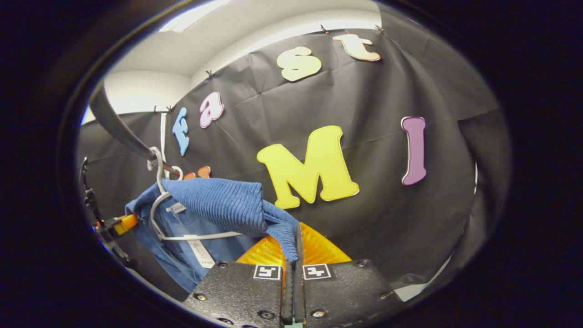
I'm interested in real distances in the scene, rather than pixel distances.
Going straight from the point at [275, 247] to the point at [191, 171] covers 35.2 inches.
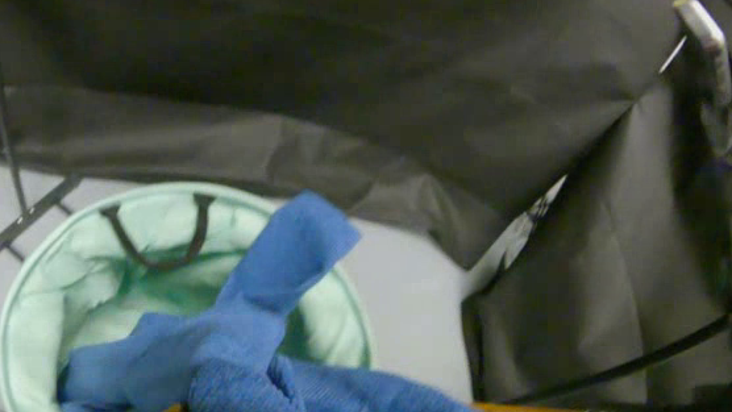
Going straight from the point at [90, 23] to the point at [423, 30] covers 22.9 inches.
